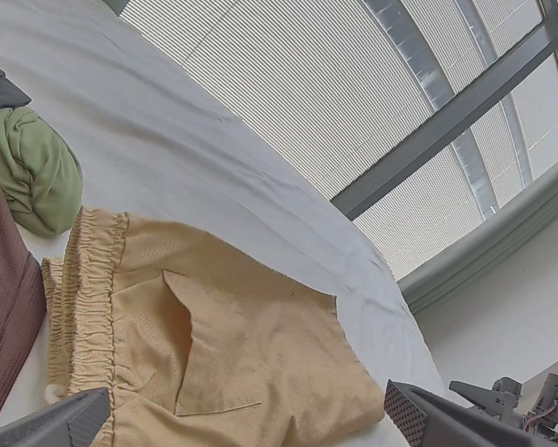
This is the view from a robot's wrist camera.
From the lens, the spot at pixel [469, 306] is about 1.815 m away.
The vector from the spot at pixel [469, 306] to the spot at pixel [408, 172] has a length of 1.116 m.
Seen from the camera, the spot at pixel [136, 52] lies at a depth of 0.678 m.
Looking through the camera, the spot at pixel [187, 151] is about 0.509 m away.
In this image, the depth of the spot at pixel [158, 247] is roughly 0.205 m.
